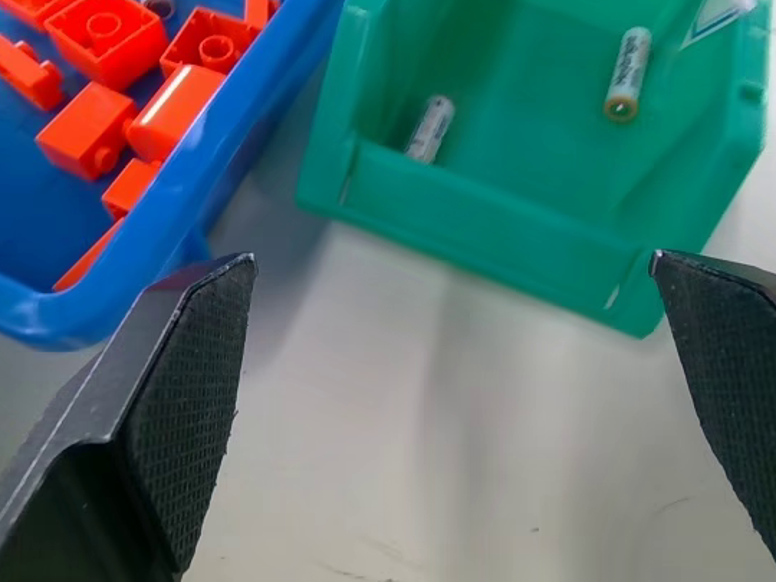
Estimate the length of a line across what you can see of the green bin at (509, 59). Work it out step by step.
True span ≈ 12.0 cm
Edge pixels: (343, 14), (764, 129)
Apparent span = √((764 - 343)² + (129 - 14)²) = 436 px
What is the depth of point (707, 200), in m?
0.16
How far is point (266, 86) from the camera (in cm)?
16.5
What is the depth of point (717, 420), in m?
0.08
